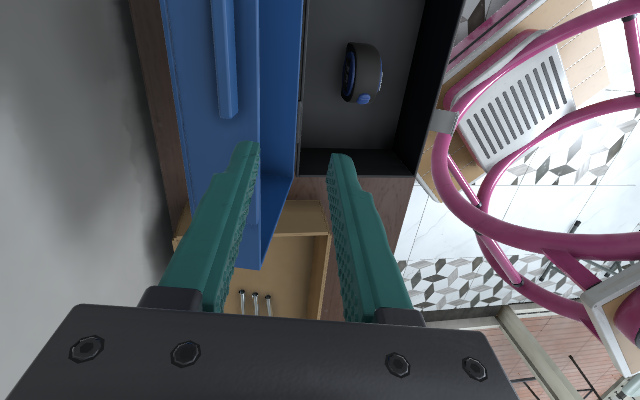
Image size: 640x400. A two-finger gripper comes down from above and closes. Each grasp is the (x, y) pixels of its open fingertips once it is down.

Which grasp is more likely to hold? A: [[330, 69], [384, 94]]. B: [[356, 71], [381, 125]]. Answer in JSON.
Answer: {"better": "A", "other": "finger_hits_object"}

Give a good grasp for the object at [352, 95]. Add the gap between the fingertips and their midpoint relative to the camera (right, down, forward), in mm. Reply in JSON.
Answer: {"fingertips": [[351, 38], [369, 107]], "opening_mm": 90, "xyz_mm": [53, -162, 414]}

